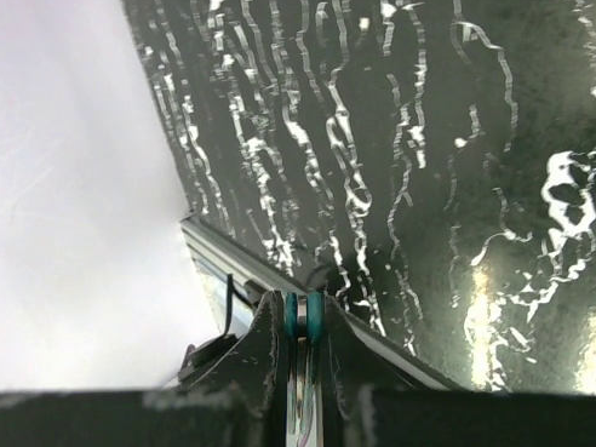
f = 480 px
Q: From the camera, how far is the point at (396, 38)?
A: about 265 millimetres
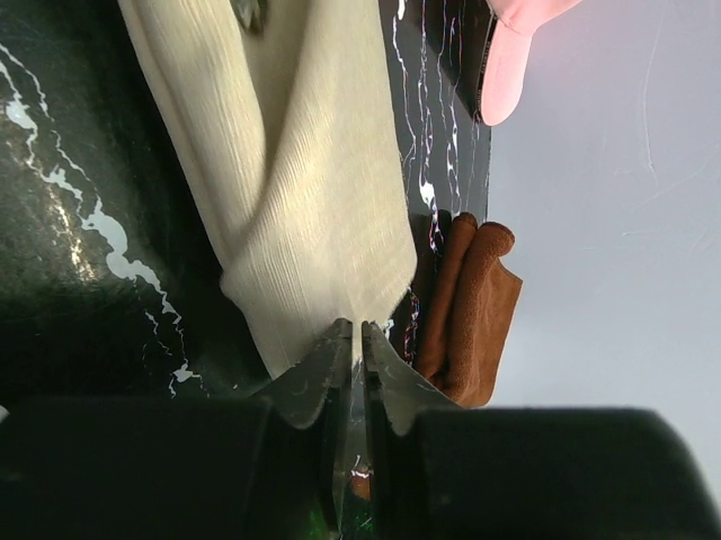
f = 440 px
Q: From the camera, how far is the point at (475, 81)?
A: about 340 millimetres
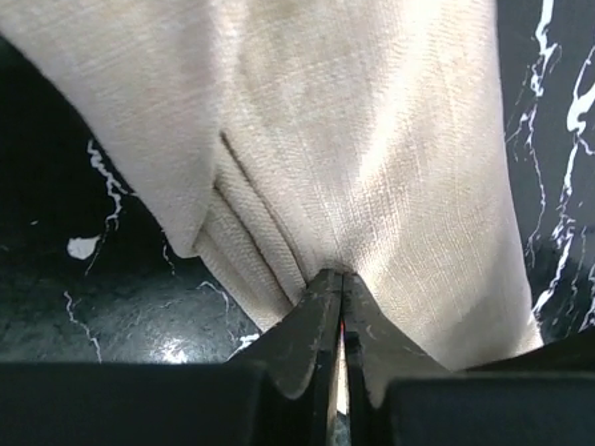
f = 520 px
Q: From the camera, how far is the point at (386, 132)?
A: about 128 millimetres
